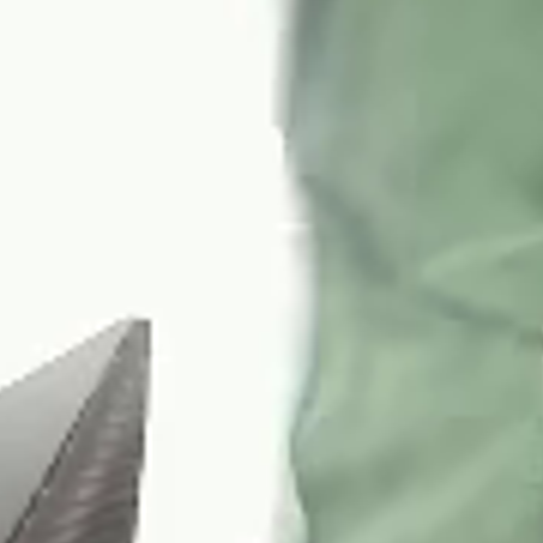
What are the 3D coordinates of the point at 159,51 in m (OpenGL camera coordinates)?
(-0.015, 0.030, -0.197)

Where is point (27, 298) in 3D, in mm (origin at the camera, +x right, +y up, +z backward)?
(-36, -4, -219)

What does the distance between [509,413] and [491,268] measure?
53mm

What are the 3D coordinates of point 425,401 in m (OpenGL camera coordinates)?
(0.031, -0.026, -0.294)

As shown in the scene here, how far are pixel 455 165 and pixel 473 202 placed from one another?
1.2 cm

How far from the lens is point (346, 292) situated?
0.837 feet

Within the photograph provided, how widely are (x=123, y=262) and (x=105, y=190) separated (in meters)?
0.016

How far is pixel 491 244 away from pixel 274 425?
5.3cm

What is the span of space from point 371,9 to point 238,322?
0.063 meters

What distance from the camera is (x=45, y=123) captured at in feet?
0.646

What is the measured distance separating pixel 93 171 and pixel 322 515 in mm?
125

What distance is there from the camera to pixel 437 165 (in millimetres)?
242

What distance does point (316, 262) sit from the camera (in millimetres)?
245

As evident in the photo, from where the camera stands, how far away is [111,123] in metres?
0.202

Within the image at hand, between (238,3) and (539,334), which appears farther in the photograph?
(539,334)

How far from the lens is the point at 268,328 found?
0.827ft

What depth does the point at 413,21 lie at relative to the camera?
215mm

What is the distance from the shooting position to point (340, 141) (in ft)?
0.744

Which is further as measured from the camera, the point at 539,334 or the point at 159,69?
the point at 539,334

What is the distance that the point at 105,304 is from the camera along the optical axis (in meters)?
0.228
